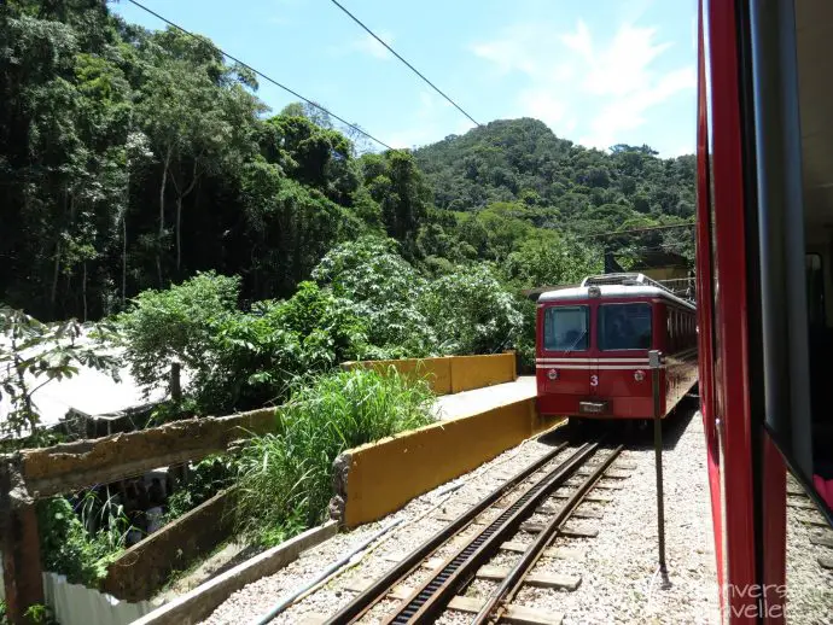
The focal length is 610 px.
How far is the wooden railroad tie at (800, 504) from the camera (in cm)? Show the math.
Opposite edges: (786, 504), (815, 506)
Physical span ≈ 5.8 cm
Span in pixels = √((815 - 786)² + (506 - 504)²) = 29 px
Distance = focal length × physical span / span in pixels = 610 × 5.8 / 29 = 122.0 cm
